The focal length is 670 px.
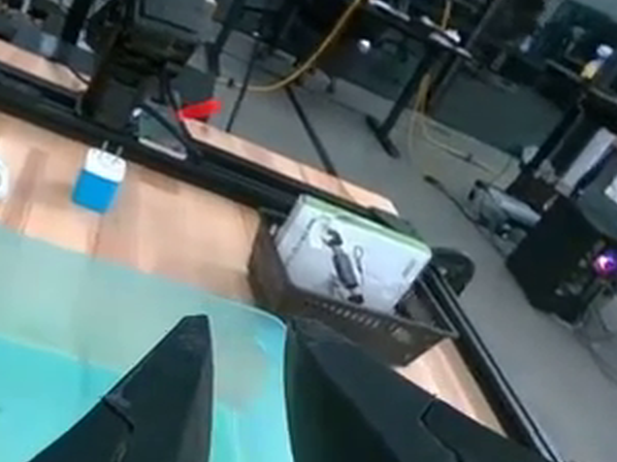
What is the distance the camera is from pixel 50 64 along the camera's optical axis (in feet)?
2.293

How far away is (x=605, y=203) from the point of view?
3606mm

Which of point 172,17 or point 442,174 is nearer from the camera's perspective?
point 172,17

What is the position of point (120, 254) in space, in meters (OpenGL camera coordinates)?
(-0.142, -0.018, -0.496)

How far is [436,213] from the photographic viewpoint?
392.3 centimetres

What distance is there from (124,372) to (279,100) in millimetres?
3892

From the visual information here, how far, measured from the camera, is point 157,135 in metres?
0.661

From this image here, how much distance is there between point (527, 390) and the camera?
265.0 cm

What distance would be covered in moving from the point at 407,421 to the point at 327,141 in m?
4.000

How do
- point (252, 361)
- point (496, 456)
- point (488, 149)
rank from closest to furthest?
point (496, 456), point (252, 361), point (488, 149)

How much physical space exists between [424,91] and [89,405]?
4618 millimetres

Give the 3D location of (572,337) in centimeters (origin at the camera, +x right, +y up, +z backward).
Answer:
(119.8, -49.3, -335.2)

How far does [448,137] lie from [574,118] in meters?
1.005

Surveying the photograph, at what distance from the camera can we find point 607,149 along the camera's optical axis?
385.4 cm

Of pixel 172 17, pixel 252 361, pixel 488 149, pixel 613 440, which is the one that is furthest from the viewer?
pixel 488 149

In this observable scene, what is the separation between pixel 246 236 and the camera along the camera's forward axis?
62.7 cm

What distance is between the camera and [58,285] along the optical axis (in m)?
0.359

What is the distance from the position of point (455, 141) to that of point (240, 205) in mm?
4442

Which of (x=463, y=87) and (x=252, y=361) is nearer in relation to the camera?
(x=252, y=361)

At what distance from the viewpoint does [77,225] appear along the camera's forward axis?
0.498 meters

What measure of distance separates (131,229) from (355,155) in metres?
3.600

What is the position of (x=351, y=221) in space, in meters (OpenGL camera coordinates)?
(0.033, 0.008, -0.564)

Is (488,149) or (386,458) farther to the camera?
(488,149)
